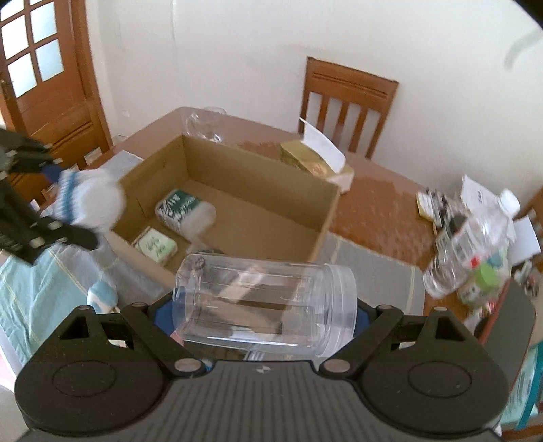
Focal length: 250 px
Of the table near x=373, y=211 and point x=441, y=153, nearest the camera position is the table near x=373, y=211.
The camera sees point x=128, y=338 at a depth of 7.8 cm.
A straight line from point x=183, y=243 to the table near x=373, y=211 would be 35.2 cm long.
